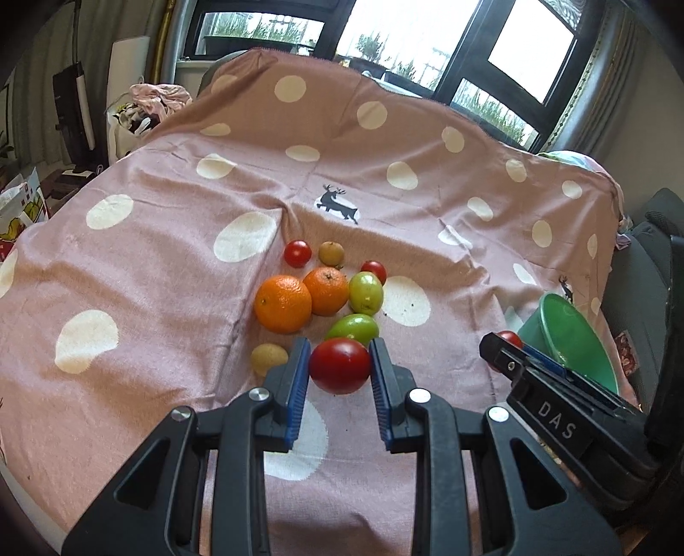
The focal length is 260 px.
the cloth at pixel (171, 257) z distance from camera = 21.0 cm
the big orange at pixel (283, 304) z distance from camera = 18.4 cm
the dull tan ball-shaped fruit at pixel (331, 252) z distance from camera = 27.0 cm
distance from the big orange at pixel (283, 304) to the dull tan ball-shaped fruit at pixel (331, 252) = 10.2 cm
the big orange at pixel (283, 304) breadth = 4.4 cm
